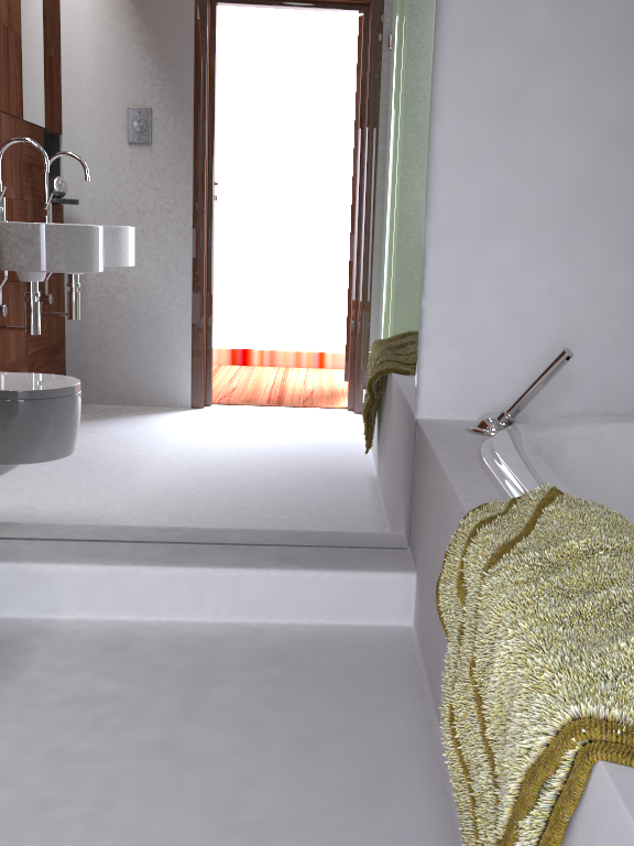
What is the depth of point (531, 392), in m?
2.125
